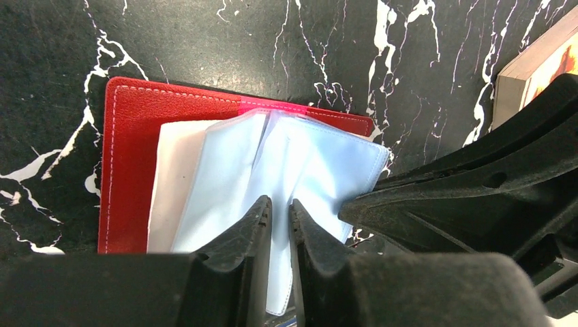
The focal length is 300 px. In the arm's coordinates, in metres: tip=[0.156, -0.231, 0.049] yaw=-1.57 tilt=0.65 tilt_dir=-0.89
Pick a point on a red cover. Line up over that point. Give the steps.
Red cover: pixel (145, 103)
Where the gripper would land: (273, 195)
Offset right in the image ~ -0.049 m
Offset up in the image ~ 0.050 m
Image right, in the arm's axes = (cos(yaw), sin(yaw)) = (cos(-1.57), sin(-1.57)) = (0.001, -1.000)
Image up, in the arm's axes = (-sin(yaw), cos(yaw)) = (1.000, 0.001)
Move = offset right * image right + offset up * image up = -0.049 * (0.001, -1.000) + 0.050 * (1.000, 0.001) = (0.050, 0.049) m
Target = tip + move = (0.156, -0.231) + (0.050, 0.049) = (0.206, -0.182) m
Length of the move = sqrt(0.050**2 + 0.049**2) = 0.070 m
Lined up before moving (within 0.02 m)? 0.070 >= 0.02, so no
